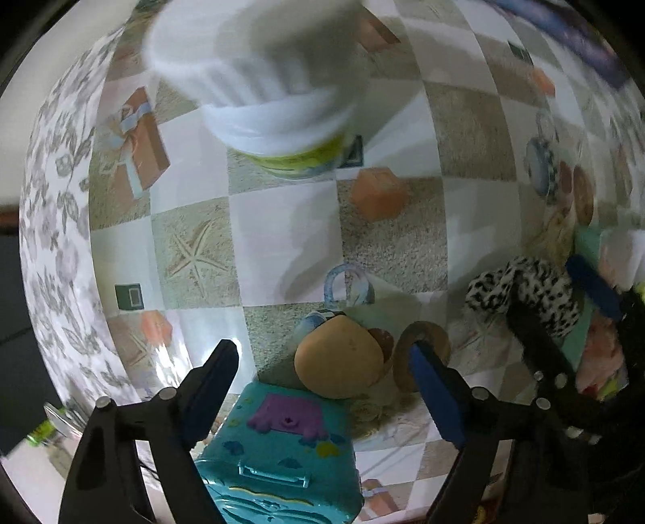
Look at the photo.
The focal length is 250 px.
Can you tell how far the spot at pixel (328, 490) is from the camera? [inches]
2.8 inches
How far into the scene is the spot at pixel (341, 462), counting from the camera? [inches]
3.6 inches
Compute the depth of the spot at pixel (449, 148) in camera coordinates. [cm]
11.7 centimeters
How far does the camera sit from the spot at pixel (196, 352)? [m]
0.153 meters
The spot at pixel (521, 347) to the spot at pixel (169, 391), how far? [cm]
22.0 centimeters
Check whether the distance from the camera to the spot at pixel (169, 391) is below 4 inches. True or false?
True
